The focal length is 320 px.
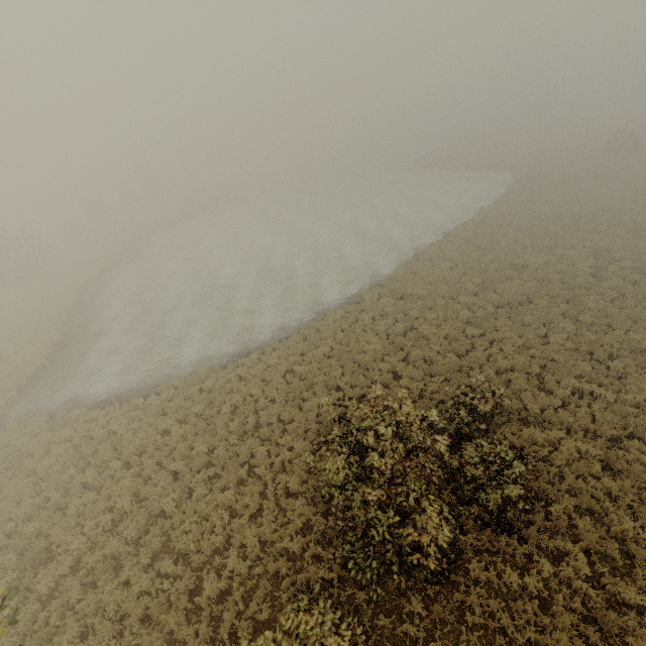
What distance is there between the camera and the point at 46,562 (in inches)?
424

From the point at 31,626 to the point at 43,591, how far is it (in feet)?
2.52

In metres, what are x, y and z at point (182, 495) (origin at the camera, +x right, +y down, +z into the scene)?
(-5.13, 6.26, 11.76)

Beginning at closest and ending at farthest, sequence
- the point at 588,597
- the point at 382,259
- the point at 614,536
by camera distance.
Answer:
the point at 588,597 → the point at 614,536 → the point at 382,259

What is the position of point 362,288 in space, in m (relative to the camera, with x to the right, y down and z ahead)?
(2.81, -2.46, 22.78)

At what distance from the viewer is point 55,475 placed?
12.7m

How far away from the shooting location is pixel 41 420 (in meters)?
15.9

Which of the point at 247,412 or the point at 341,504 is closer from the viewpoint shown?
the point at 341,504

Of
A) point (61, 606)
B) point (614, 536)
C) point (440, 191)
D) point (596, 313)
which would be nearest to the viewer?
point (614, 536)

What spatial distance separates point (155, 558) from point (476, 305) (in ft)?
61.3

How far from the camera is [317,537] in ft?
33.2

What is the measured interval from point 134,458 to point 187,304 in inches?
558

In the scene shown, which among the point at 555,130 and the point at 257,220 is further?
the point at 555,130

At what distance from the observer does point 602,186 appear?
31578mm

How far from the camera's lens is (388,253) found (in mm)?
27219

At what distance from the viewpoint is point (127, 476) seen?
1257cm

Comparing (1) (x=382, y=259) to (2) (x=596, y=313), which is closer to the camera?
(2) (x=596, y=313)

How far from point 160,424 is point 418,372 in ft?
39.1

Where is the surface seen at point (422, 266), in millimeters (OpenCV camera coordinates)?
(6873, -3873, 22328)
